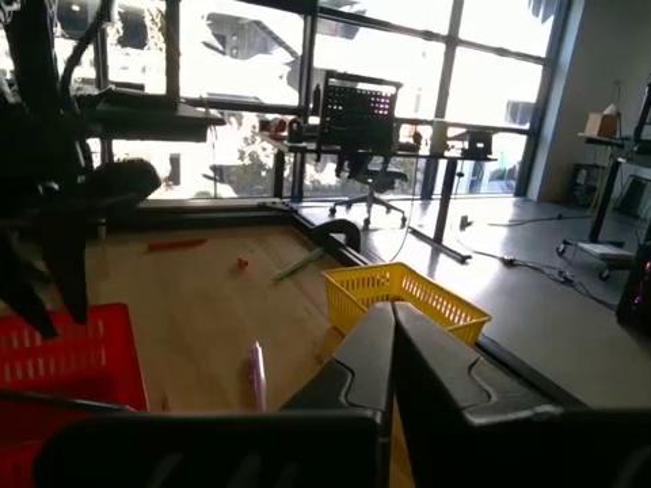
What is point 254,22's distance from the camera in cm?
330.6

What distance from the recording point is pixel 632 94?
4599 millimetres

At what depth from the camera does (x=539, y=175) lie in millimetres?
4916

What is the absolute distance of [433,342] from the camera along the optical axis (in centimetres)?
8.0

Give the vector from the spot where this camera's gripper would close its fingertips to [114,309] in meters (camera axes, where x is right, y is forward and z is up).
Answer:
(-0.188, 0.258, -0.035)

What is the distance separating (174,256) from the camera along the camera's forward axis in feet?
2.060

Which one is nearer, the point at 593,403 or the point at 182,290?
the point at 182,290

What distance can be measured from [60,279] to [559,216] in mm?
5221

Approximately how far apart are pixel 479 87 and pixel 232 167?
2621 mm

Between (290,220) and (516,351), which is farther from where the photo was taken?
(516,351)

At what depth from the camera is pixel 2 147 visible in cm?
26.5

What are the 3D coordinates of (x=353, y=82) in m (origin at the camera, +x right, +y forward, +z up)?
(0.160, 2.477, 0.915)

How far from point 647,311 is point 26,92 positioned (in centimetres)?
292.1

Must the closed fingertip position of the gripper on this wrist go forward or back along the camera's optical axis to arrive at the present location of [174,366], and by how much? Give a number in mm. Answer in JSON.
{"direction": "forward", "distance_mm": 288}

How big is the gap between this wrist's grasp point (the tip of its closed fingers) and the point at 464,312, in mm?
356

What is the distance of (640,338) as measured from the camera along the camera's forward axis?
7.603ft

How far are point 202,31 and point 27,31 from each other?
3347mm

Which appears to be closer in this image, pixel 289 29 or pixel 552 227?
pixel 289 29

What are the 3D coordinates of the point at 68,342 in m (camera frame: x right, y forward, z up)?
(-0.202, 0.357, -0.078)

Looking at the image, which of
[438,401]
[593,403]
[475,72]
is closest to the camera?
[438,401]

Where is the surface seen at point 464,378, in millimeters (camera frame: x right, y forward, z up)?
(21, 65, -21)

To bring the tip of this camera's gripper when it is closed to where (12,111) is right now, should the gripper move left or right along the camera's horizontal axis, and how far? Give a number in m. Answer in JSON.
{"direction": "left", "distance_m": 0.201}

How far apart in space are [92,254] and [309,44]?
3285 millimetres

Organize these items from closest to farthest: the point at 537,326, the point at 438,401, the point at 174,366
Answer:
the point at 438,401 < the point at 174,366 < the point at 537,326

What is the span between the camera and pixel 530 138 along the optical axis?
4.835 m

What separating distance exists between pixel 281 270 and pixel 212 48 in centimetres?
310.2

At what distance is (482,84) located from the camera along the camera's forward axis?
4337 mm
